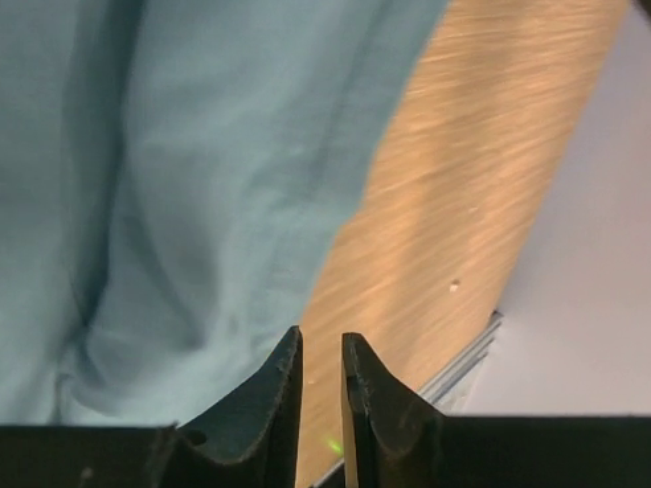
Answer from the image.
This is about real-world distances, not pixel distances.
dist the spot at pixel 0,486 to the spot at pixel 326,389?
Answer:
34.9 cm.
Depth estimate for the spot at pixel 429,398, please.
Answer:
61.3 cm.
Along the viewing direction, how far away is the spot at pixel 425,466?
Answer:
3.6 cm.
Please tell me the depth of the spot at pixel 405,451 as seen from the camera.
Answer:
4.2 cm.
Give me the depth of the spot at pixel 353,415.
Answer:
8.2 cm.
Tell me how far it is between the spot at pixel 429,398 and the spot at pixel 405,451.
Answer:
60.7 cm.
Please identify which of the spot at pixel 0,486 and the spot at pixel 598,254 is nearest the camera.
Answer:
The spot at pixel 0,486.
